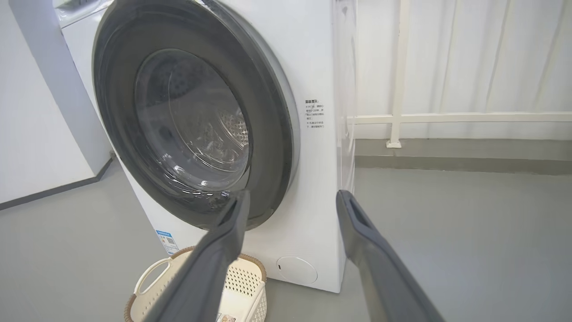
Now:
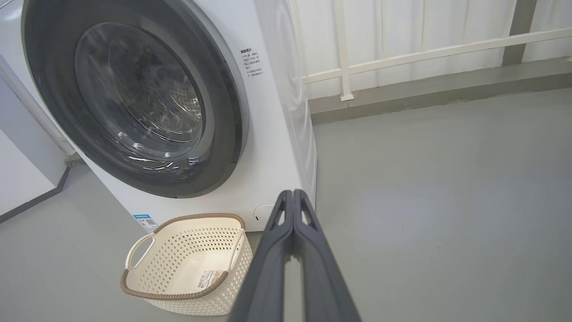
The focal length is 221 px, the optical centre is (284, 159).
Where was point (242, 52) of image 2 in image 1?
[306, 102]
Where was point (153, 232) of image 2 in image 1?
[171, 257]
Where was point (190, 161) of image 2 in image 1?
[223, 192]
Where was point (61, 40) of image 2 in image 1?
[130, 58]
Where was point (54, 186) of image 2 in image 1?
[94, 175]
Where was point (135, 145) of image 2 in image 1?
[176, 168]
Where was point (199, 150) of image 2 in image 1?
[237, 187]
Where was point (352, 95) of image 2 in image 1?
[399, 144]
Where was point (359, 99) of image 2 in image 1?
[407, 149]
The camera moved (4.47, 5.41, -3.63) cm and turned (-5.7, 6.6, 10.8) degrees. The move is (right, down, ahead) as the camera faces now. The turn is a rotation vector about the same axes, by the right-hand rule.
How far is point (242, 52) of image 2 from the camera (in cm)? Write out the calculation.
Match in image 1: (306, 102)
Lens distortion: small
Without the rotation = (306, 102) rotated by (5.7, -6.6, -10.8) degrees = (267, 77)
Disparity in x = 267 - 242 = 25 px
Pixels from centre = 267 - 284 = -17 px
Depth = (focal length · move right - pixels from centre · move ahead) / disparity = (221 · 4.47 - (-17) · (-3.63)) / 25 = (987.87 - 61.71) / 25 = 926.16 / 25 = 37.0 cm
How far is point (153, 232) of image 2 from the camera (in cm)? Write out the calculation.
Match in image 1: (171, 257)
Lens distortion: small
Without the rotation = (171, 257) rotated by (5.7, -6.6, -10.8) degrees = (162, 259)
Disparity in y = 259 - 232 = 27 px
Pixels from centre = 259 - 159 = 100 px
Depth = (focal length · move down - pixels from centre · move ahead) / disparity = (221 · 5.41 - 100 · (-3.63)) / 27 = (1195.61 - (-363)) / 27 = 1558.61 / 27 = 57.7 cm
